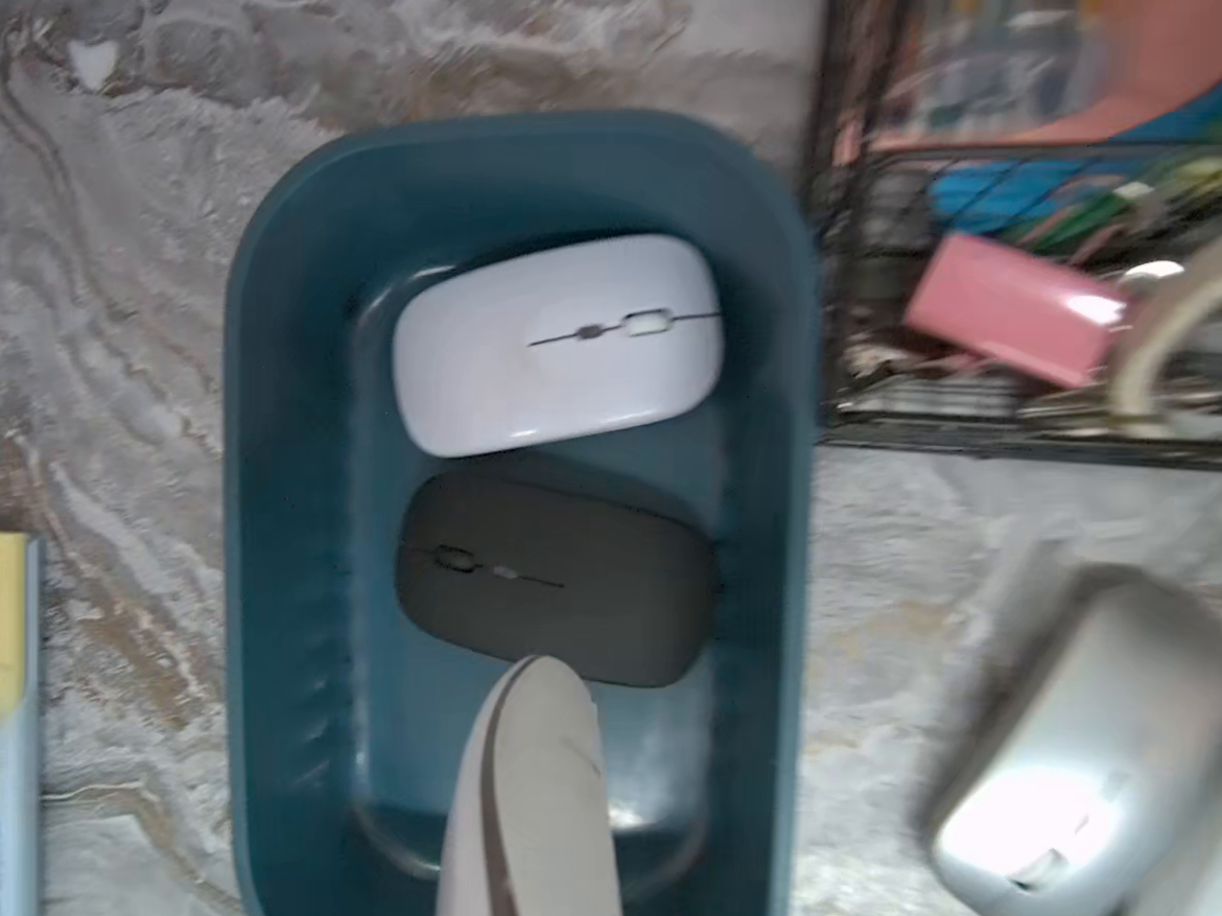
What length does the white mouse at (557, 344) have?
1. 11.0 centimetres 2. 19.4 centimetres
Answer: 1
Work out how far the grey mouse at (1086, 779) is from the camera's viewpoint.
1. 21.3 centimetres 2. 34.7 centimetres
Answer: 1
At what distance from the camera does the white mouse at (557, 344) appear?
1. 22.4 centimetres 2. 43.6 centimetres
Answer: 1
